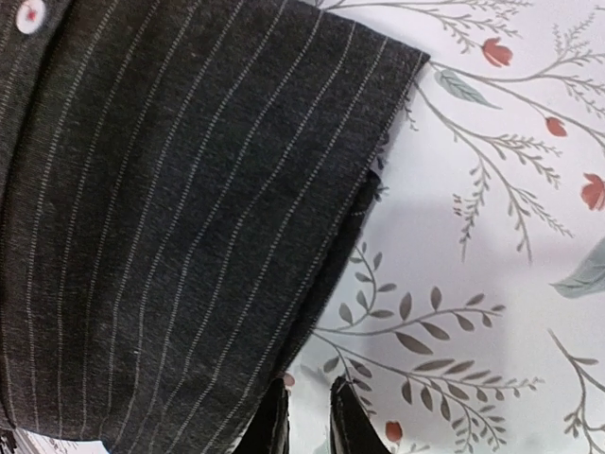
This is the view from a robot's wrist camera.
<question>In the actual world, the spot at (264, 37) is how far from the spot at (218, 198)? Use millimetres. Just the number.</question>
<answer>56</answer>
<question>the depth at the spot at (159, 432)? Use millimetres. Just the number.</question>
<answer>115</answer>
<question>Need depth of the spot at (122, 356) from the camera. Use millimetres. Just the number.</question>
<answer>114</answer>
<question>Estimate the real-world distance between the spot at (145, 168) and the spot at (299, 334). Use millimetres. Just the number.</question>
<answer>79</answer>
<question>Guess how far the spot at (172, 109) is from the lens. Use millimetres. Just the number.</question>
<answer>100</answer>
<question>Tell me how far it is between the spot at (172, 109) and the spot at (159, 432). Use millimetres. Just the number.</question>
<answer>136</answer>
